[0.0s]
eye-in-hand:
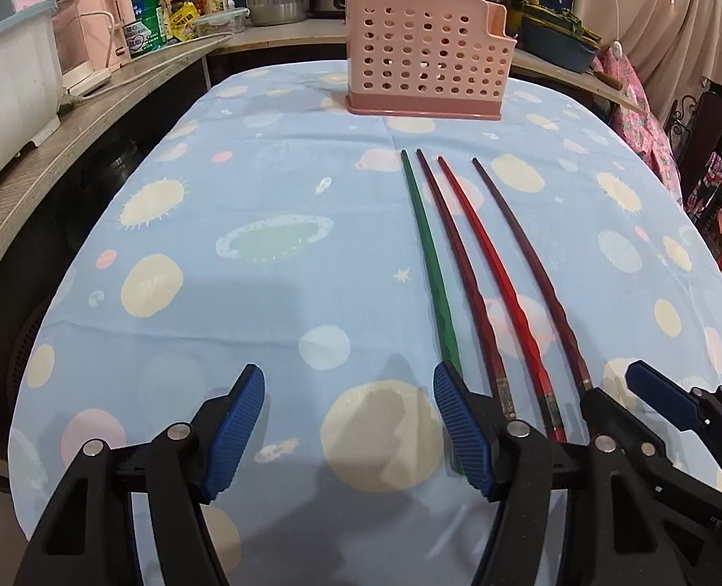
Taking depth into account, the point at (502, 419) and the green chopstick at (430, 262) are 11.6 cm apart.
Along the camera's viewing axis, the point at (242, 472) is 11.7 cm out.
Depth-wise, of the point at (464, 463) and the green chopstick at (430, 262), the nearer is the point at (464, 463).
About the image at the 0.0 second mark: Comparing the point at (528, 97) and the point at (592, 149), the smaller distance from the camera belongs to the point at (592, 149).
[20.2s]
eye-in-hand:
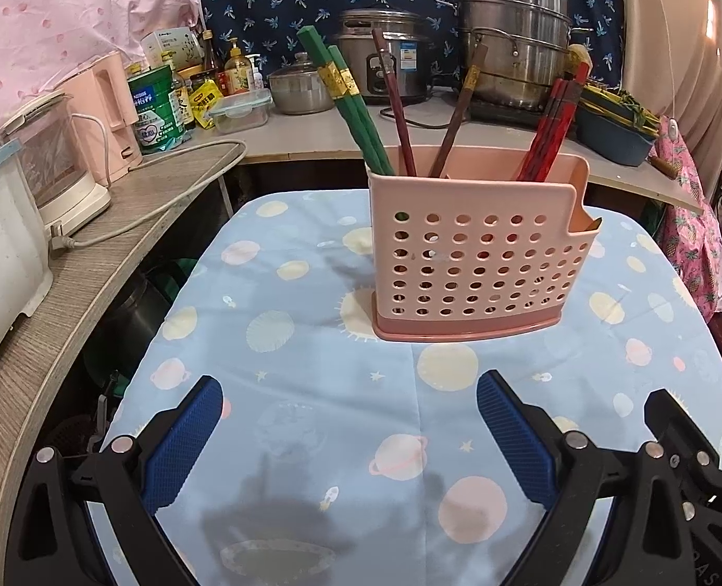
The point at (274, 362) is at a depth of 26.0 cm.
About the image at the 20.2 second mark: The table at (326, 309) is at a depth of 29.9 cm.
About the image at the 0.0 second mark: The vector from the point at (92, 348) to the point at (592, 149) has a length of 53.8 cm.
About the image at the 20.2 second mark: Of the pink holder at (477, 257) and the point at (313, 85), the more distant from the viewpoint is the point at (313, 85).
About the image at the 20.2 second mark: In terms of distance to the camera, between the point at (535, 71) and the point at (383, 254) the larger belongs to the point at (535, 71).
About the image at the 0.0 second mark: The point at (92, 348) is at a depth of 14.2 cm.
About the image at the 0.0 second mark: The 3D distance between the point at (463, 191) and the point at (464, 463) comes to 19.8 cm.
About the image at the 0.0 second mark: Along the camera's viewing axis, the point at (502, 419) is 8.2 cm out.
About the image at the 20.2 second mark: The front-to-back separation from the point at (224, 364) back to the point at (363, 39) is 32.0 cm.
